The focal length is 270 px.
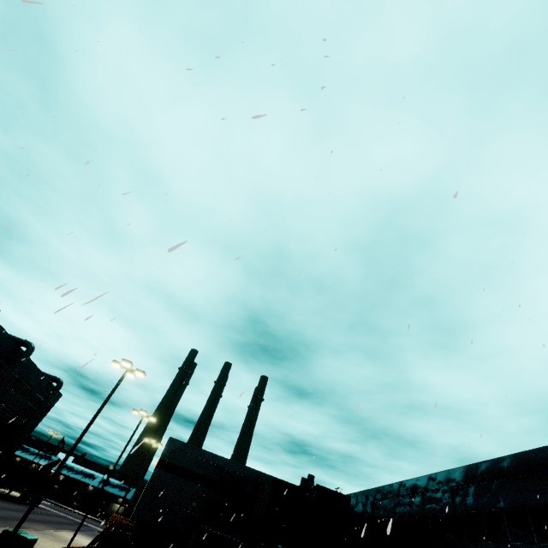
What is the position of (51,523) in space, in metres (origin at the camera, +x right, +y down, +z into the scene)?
(-27.29, 30.66, 33.66)

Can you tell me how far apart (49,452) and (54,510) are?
39387 mm

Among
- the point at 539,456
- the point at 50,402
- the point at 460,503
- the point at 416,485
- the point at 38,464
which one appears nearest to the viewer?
the point at 539,456

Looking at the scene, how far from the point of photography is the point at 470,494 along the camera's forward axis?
56.8ft

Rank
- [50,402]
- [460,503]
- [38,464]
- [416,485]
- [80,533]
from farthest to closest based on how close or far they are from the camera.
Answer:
[38,464] → [50,402] → [80,533] → [416,485] → [460,503]

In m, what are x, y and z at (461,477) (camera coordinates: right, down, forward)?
(12.39, 13.41, 18.06)

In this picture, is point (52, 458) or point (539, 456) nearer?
point (539, 456)

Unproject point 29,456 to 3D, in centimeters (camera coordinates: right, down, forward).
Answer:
(-6630, 4958, 7431)

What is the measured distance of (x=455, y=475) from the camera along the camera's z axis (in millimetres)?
18609

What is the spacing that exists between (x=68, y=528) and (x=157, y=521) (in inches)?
585

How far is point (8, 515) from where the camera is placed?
27.7 m

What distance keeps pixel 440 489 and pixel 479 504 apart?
10.8 ft

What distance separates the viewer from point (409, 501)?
868 inches

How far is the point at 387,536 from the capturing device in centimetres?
2323

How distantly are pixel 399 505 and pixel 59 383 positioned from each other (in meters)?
56.9

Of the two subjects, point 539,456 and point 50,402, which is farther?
point 50,402

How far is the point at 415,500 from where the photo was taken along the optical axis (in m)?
21.5

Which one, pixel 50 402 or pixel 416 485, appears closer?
pixel 416 485

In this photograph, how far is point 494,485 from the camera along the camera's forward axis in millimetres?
16078

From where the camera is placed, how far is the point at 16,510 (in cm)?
3291

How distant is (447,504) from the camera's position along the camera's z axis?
18.4 meters

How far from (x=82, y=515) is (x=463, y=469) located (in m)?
83.5

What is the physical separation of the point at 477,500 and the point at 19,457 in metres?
111
